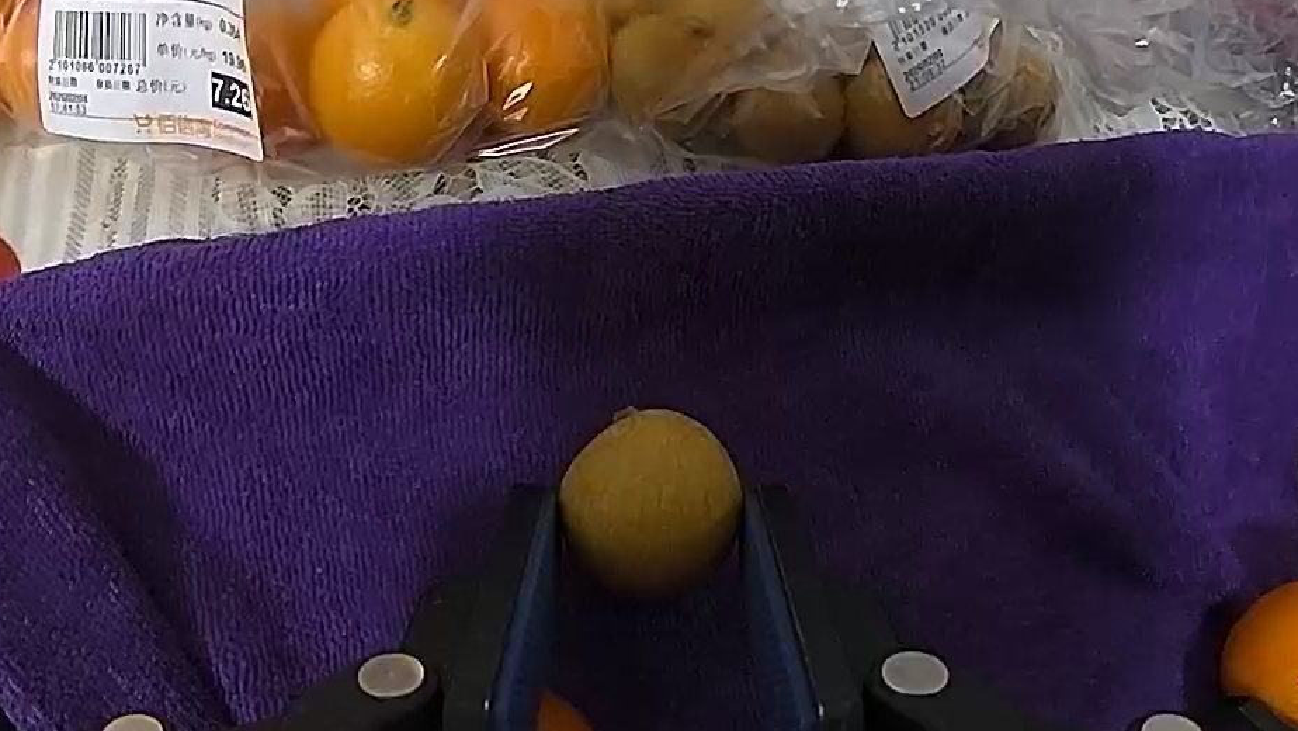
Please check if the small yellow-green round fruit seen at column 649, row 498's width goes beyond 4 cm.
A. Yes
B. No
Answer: B
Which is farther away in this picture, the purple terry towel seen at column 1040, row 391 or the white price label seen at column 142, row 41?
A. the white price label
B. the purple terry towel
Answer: B
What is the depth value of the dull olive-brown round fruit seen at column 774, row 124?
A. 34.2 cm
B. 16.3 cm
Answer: B
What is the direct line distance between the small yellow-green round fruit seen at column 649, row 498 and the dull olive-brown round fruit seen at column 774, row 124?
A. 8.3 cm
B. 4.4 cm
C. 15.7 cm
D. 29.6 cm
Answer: A
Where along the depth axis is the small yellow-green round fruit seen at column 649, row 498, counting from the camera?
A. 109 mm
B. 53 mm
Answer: A
